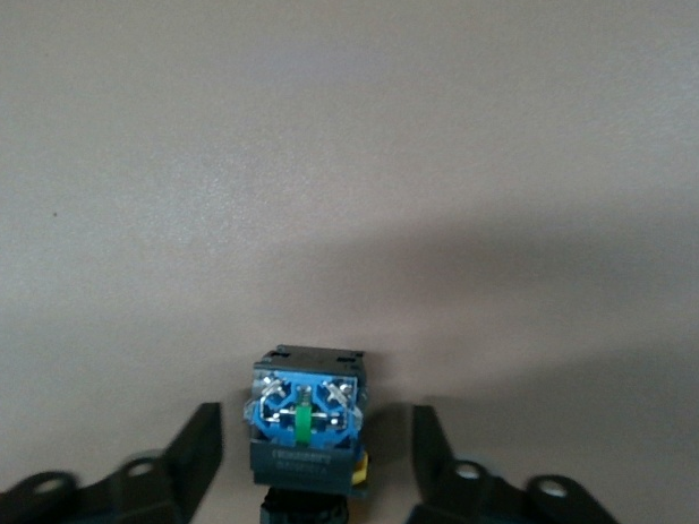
<question>How far back from the lens is the spot at (245, 343)? Report lengths in cm. Format: JSON</question>
<answer>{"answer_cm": 16.2}</answer>
<question>What distance is the spot at (478, 432) from the camera at? Report lengths in cm. Format: JSON</question>
<answer>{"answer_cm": 15.4}</answer>
<question>Report the depth value at the spot at (14, 472). Report lengths in cm. Format: JSON</question>
<answer>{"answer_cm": 17.7}</answer>
<question>Please report the distance between the lens and the spot at (289, 375). Report lengths in cm. Format: JSON</question>
<answer>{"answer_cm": 12.9}</answer>
